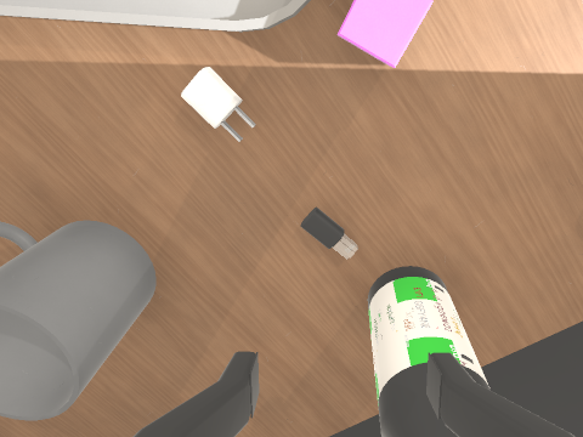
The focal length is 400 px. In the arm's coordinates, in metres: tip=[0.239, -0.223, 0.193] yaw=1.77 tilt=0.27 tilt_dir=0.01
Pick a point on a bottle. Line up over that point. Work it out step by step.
Bottle: pixel (400, 357)
Spot straight below the gripper: (342, 246)
Gap right in the image ~ 0.032 m
Gap up in the image ~ -0.028 m
Image right, in the arm's axes = (cos(yaw), sin(yaw)) = (cos(1.77), sin(1.77)) = (-0.198, 0.980)
Image up, in the arm's axes = (-sin(yaw), cos(yaw)) = (-0.980, -0.198)
Move = gap right * image right + gap up * image up = 0.032 * (-0.198, 0.980) + (-0.028) * (-0.980, -0.198) = (0.021, 0.037) m
Target = tip + move = (0.239, -0.223) + (0.021, 0.037) = (0.260, -0.186) m
Length of the move = sqrt(0.021**2 + 0.037**2) = 0.043 m
Lined up before the move (within 0.02 m)? 0.043 >= 0.02, so no
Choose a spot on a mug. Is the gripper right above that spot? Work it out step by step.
Mug: pixel (72, 306)
Spot straight below the gripper: (342, 246)
Gap right in the image ~ -0.153 m
Gap up in the image ~ -0.007 m
Image right, in the arm's axes = (cos(yaw), sin(yaw)) = (cos(1.77), sin(1.77)) = (-0.198, 0.980)
Image up, in the arm's axes = (-sin(yaw), cos(yaw)) = (-0.980, -0.198)
Move = gap right * image right + gap up * image up = -0.153 * (-0.198, 0.980) + (-0.007) * (-0.980, -0.198) = (0.037, -0.149) m
Target = tip + move = (0.239, -0.223) + (0.037, -0.149) = (0.276, -0.372) m
Length of the move = sqrt(0.037**2 + (-0.149)**2) = 0.154 m
Lined up (within 0.02 m)? 0.154 >= 0.02, so no
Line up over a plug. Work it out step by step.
Plug: pixel (329, 233)
Spot straight below the gripper: (342, 246)
Gap right in the image ~ -0.008 m
Gap up in the image ~ 0.010 m
Image right, in the arm's axes = (cos(yaw), sin(yaw)) = (cos(1.77), sin(1.77)) = (-0.198, 0.980)
Image up, in the arm's axes = (-sin(yaw), cos(yaw)) = (-0.980, -0.198)
Move = gap right * image right + gap up * image up = -0.008 * (-0.198, 0.980) + 0.010 * (-0.980, -0.198) = (-0.008, -0.010) m
Target = tip + move = (0.239, -0.223) + (-0.008, -0.010) = (0.231, -0.233) m
Length of the move = sqrt((-0.008)**2 + (-0.010)**2) = 0.013 m
Lined up before the move (within 0.02 m)? 0.013 < 0.02, so yes
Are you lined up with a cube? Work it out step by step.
Cube: pixel (384, 24)
Spot straight below the gripper: (342, 246)
Gap right in the image ~ 0.017 m
Gap up in the image ~ 0.135 m
Image right, in the arm's axes = (cos(yaw), sin(yaw)) = (cos(1.77), sin(1.77)) = (-0.198, 0.980)
Image up, in the arm's axes = (-sin(yaw), cos(yaw)) = (-0.980, -0.198)
Move = gap right * image right + gap up * image up = 0.017 * (-0.198, 0.980) + 0.135 * (-0.980, -0.198) = (-0.136, -0.010) m
Target = tip + move = (0.239, -0.223) + (-0.136, -0.010) = (0.103, -0.233) m
Length of the move = sqrt((-0.136)**2 + (-0.010)**2) = 0.136 m
Lined up (within 0.02 m)? 0.136 >= 0.02, so no
